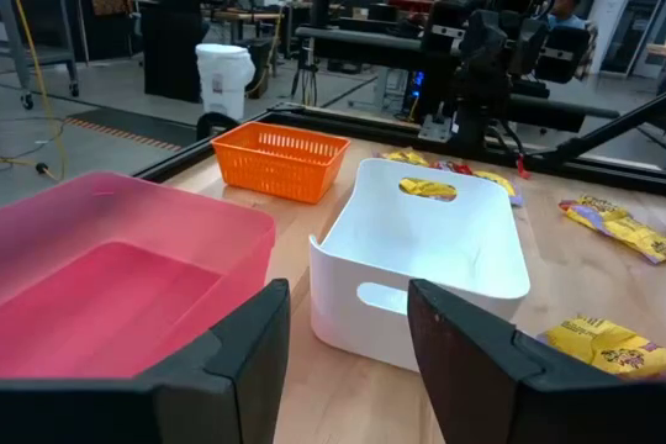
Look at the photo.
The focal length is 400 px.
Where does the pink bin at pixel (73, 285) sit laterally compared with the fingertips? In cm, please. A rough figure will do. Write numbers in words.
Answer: left twenty-one centimetres
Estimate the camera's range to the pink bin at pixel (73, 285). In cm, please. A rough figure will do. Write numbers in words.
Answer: thirty-two centimetres
